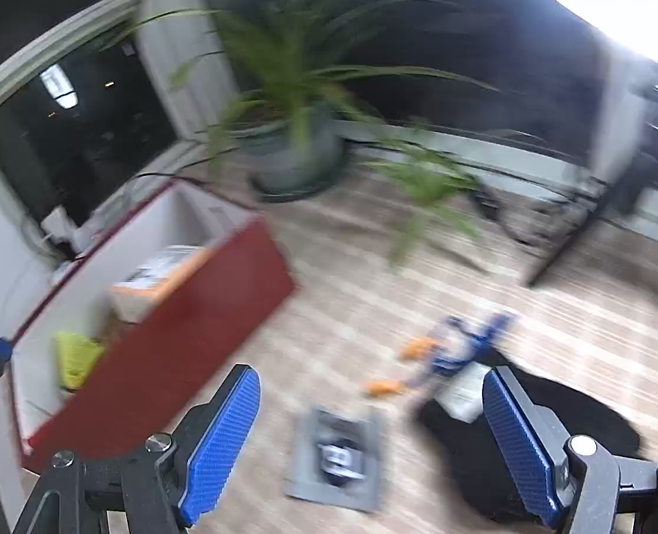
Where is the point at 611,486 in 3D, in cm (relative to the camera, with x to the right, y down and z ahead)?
(5.4, 4.4, 4.6)

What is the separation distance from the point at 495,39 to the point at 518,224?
0.661ft

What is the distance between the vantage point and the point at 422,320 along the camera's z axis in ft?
0.974

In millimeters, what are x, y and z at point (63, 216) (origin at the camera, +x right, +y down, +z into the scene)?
(-456, -86, 497)

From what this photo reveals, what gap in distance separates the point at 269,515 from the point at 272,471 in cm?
3.6

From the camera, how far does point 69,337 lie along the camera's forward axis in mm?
349

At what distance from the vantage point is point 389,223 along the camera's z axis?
0.386 m

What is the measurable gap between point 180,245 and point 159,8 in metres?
0.460

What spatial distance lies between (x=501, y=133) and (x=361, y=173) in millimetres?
187

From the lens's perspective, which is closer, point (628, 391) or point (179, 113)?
point (628, 391)

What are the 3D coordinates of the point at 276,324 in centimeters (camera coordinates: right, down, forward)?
(-5.0, 5.3, 33.7)

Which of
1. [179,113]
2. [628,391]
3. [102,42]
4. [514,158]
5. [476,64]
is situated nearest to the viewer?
[628,391]

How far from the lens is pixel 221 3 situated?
1.607ft

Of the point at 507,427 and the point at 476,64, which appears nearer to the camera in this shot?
the point at 507,427

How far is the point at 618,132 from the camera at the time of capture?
242 mm

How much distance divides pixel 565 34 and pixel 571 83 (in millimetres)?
55

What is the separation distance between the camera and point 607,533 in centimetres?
3.6

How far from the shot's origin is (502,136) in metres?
0.384

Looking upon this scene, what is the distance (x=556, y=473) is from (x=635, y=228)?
1.200 feet

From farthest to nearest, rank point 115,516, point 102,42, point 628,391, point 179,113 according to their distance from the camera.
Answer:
point 179,113, point 102,42, point 115,516, point 628,391

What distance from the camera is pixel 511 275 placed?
0.979 feet

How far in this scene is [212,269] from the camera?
27.4cm

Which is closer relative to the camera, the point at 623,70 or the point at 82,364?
the point at 623,70
